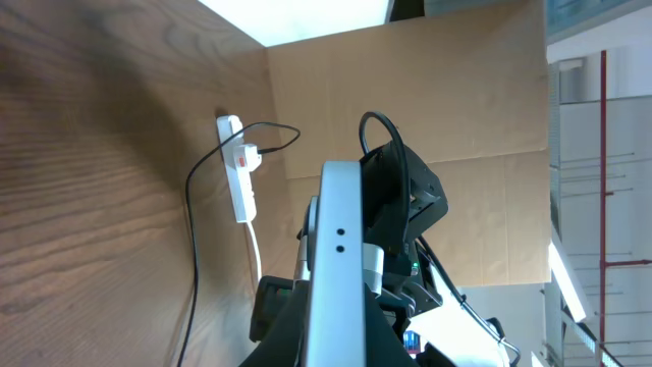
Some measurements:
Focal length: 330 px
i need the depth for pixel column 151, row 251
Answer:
0.394 meters
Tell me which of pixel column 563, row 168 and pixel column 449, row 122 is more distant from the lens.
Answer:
pixel column 563, row 168
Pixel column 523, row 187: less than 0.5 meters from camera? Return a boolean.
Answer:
false
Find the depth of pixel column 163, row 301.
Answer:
0.404 meters
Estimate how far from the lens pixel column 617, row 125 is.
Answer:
2.787 meters
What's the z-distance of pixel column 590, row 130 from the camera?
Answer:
2.844 meters
